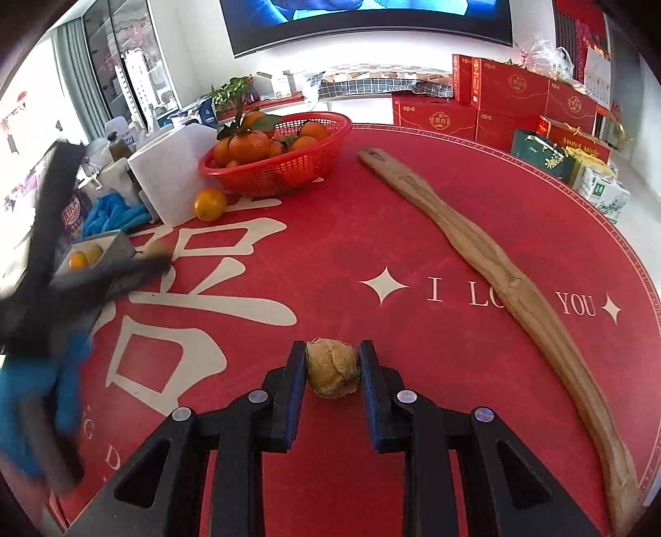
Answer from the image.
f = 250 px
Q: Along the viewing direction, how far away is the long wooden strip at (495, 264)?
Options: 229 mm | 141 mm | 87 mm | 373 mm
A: 141 mm
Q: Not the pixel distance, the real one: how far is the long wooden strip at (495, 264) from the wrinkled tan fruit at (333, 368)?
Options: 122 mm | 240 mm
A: 122 mm
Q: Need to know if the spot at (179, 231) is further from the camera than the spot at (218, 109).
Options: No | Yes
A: No
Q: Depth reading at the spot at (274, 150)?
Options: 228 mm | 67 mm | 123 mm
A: 228 mm
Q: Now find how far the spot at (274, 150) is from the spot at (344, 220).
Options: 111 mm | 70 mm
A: 111 mm
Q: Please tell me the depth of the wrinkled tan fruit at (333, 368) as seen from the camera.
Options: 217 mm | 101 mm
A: 101 mm
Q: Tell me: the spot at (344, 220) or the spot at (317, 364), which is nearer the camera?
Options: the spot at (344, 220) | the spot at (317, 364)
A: the spot at (317, 364)
